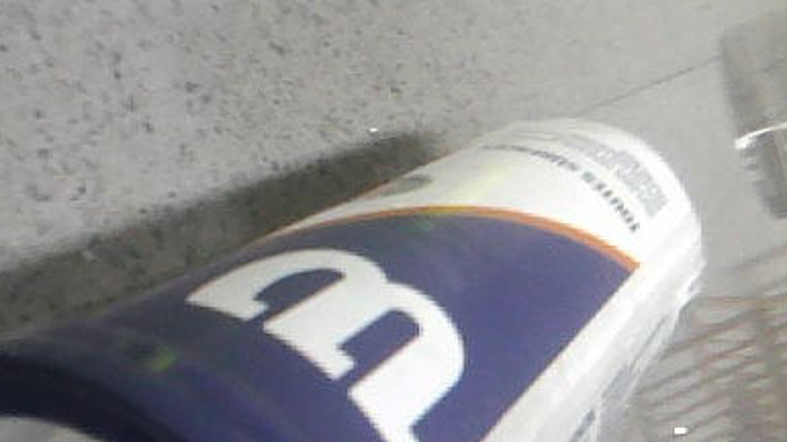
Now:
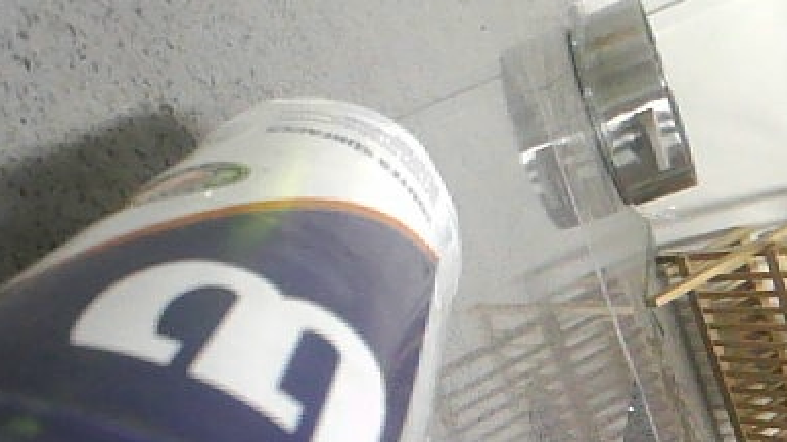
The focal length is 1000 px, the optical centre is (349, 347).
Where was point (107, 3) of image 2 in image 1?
out of view
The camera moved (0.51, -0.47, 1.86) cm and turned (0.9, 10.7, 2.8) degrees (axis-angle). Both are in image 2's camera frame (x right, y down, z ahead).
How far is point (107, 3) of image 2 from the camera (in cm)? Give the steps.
In image 1: out of view, so can't triangulate
Depth by eye ≈ 25.8 cm
